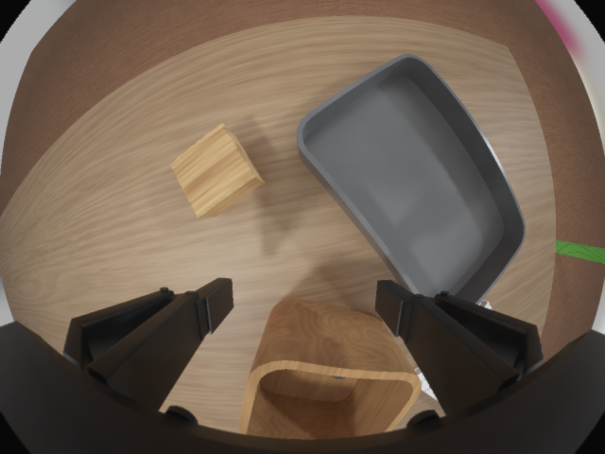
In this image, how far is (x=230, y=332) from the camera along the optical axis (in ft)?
0.600

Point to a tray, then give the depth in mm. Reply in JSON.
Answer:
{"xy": [416, 179], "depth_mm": 167}

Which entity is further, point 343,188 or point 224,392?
point 224,392

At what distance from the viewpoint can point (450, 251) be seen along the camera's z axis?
17.1 centimetres

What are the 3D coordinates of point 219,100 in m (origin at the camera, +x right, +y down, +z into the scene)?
(-0.074, -0.114, 0.166)

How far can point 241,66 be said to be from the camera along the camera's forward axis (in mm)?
163

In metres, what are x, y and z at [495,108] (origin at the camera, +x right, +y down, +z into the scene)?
(0.227, -0.140, 0.160)

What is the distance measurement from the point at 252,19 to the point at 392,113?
1.232 m

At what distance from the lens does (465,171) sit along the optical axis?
0.165 m

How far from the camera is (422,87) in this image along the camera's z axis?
155mm

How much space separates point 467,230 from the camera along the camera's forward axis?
0.169 meters

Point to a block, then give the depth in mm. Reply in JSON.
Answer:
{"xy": [216, 172], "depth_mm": 137}

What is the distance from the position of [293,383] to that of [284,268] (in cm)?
12.5

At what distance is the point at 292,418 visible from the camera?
154mm

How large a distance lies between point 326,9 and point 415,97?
3.996ft

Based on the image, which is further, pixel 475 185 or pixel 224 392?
pixel 224 392

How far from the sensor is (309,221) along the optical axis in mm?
174

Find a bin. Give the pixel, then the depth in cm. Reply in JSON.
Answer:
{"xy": [324, 396], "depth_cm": 18.5}

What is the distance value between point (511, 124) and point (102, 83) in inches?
75.66
